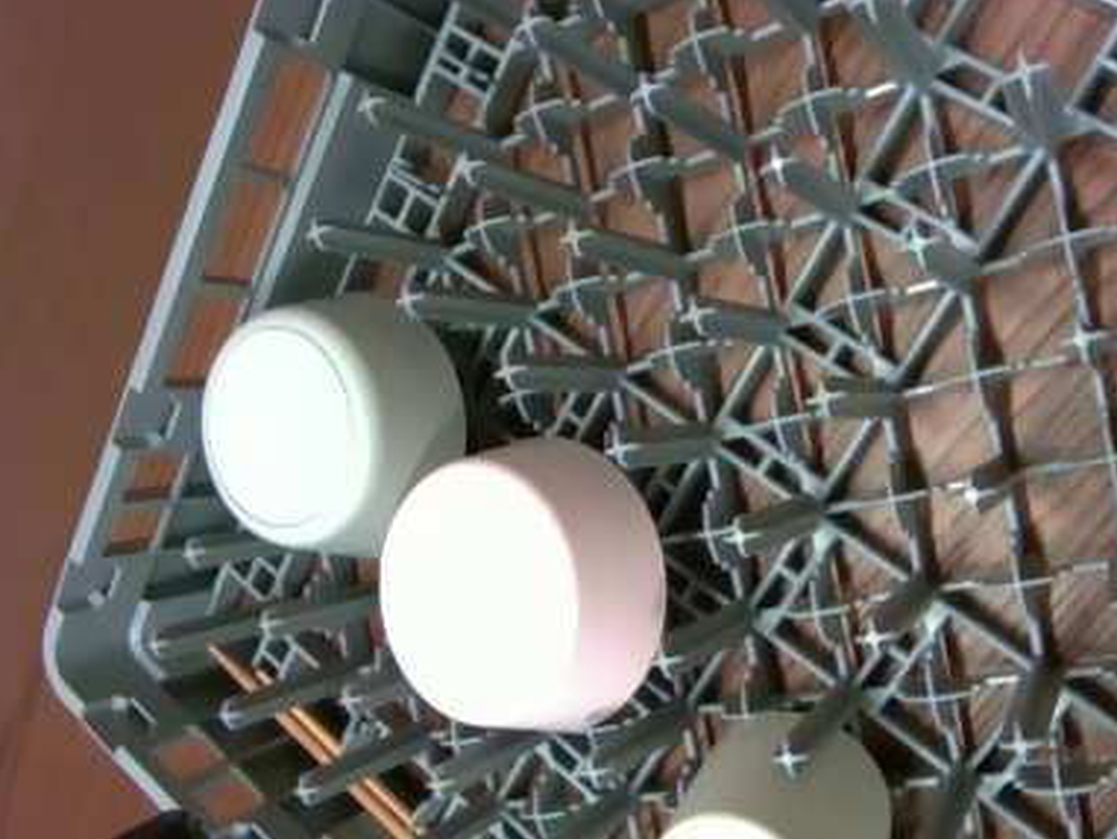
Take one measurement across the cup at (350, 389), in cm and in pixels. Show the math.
Actual size ≈ 10.9 cm
Edges: (243, 520), (409, 318)
Size in pixels = √((409 − 243)² + (520 − 318)²) = 261 px
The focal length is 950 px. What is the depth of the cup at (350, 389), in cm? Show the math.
Depth = focal length × actual size / size in pixels = 950 × 10.9 / 261 = 39.7 cm
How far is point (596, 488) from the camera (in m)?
0.351
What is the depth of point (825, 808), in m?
0.318
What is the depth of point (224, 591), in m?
0.514
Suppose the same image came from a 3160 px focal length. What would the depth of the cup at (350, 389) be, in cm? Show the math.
Depth = focal length × actual size / size in pixels = 3160 × 10.9 / 261 = 132.0 cm
